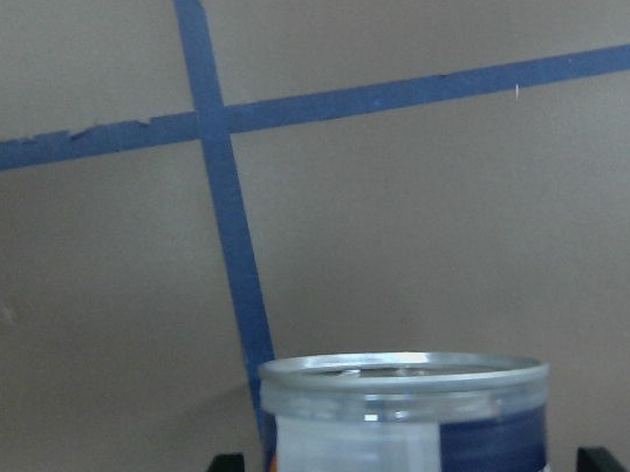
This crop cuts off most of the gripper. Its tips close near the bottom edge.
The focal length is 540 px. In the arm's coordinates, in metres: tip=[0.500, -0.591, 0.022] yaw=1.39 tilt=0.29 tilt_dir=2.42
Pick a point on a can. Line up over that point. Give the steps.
Can: at (405, 455)
Spot straight below the gripper: (407, 463)
Gap right in the picture ~ -0.005 m
Gap up in the picture ~ 0.006 m
Picture right, in the arm's axes = (cos(yaw), sin(yaw)) = (cos(1.39), sin(1.39)) = (0.180, 0.984)
Picture up, in the arm's axes = (-sin(yaw), cos(yaw)) = (-0.984, 0.180)
Move = gap right * picture right + gap up * picture up = -0.005 * (0.180, 0.984) + 0.006 * (-0.984, 0.180) = (-0.007, -0.004) m
New position = tip + move = (0.500, -0.591) + (-0.007, -0.004) = (0.493, -0.595) m
Length of the move = sqrt((-0.007)**2 + (-0.004)**2) = 0.008 m
Lined up before the move (within 0.02 m)? 0.008 < 0.02, so yes
